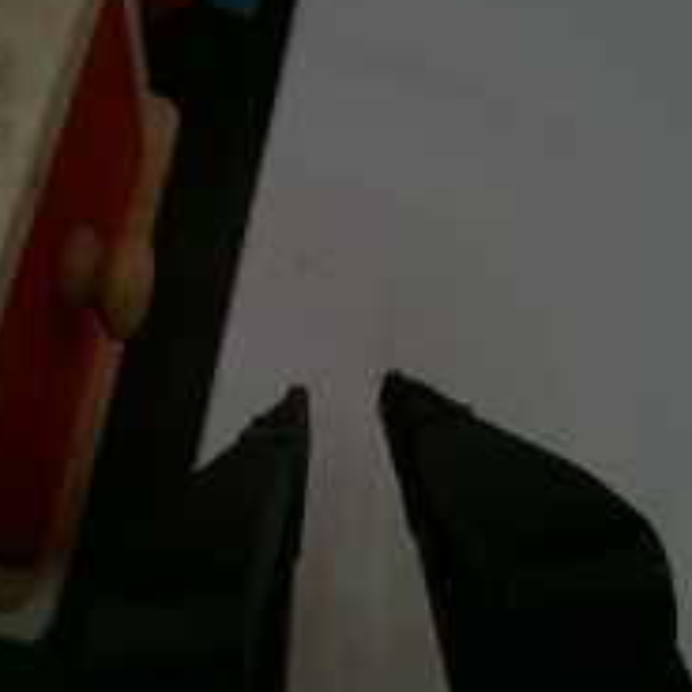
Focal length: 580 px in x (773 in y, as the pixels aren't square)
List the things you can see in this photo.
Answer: Two dark gripper fingers, a large plain white surface, a red panel with wooden trim and a knob, and a dark background.
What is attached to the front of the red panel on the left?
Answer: A wooden knob
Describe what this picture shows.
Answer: In a dimly lit view, two black gripper fingers point over a white surface, with a red and wooden object beside it on the left.
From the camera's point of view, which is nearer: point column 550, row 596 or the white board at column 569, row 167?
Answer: point column 550, row 596
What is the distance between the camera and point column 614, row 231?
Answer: ~9.4 in
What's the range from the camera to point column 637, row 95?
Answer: ~10.1 in
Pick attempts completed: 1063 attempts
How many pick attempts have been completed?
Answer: 1063 attempts
